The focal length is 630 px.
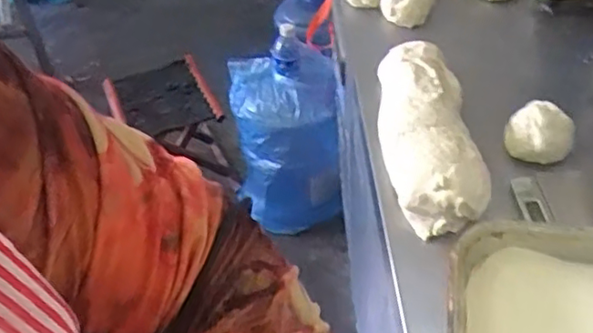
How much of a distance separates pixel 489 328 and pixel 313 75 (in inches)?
40.74

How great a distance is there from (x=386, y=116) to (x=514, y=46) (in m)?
0.311

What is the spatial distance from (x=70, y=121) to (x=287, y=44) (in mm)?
1218

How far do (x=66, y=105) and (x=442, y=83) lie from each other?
53.3 centimetres

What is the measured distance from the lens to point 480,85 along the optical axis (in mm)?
884

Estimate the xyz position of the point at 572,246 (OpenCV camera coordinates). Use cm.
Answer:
(19.4, 5.6, 44.5)

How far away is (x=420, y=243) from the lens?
2.044ft

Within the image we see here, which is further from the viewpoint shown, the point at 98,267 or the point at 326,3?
the point at 326,3

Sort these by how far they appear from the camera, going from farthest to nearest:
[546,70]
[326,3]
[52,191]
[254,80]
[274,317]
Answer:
[326,3], [254,80], [546,70], [274,317], [52,191]

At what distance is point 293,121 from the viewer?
145.4 cm

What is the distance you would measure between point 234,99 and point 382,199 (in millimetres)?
830

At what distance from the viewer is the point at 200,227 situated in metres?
0.278

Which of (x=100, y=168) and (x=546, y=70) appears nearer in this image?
(x=100, y=168)

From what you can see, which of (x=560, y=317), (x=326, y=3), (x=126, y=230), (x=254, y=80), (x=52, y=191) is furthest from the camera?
(x=326, y=3)

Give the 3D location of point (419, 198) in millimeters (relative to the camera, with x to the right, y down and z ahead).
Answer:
(118, 31, 608)

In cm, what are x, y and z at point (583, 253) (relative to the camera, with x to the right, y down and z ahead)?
(20.2, 6.1, 44.6)

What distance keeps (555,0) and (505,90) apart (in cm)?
15.7

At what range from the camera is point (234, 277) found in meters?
0.289

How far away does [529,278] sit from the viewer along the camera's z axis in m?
0.439

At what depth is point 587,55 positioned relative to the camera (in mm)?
846

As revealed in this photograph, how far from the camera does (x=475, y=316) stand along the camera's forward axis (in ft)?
1.410

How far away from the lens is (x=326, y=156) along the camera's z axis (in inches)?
58.32

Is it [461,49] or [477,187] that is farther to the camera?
[461,49]
